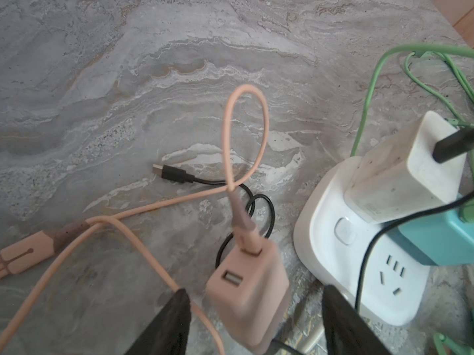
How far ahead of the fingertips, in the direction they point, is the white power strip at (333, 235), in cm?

5.7 centimeters

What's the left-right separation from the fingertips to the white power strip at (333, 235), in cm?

right: 5.5 centimeters

